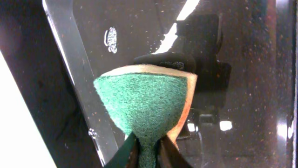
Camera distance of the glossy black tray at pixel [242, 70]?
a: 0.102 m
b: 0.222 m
a
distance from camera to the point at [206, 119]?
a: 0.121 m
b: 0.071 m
a
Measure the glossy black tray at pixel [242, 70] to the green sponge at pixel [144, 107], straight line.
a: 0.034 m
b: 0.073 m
b
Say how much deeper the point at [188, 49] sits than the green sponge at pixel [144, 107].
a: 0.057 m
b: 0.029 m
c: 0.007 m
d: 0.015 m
b
